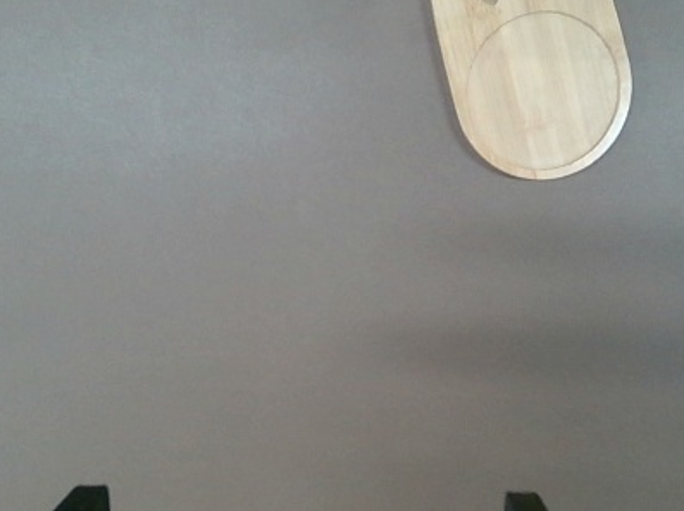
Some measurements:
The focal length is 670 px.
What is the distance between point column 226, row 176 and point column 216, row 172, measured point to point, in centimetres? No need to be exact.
1 cm
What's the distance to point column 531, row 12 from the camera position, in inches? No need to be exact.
20 in
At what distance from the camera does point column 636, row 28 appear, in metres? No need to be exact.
0.52 m
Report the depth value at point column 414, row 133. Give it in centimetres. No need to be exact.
54 cm
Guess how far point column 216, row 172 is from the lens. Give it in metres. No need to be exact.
0.55 m
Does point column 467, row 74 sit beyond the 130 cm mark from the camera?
no
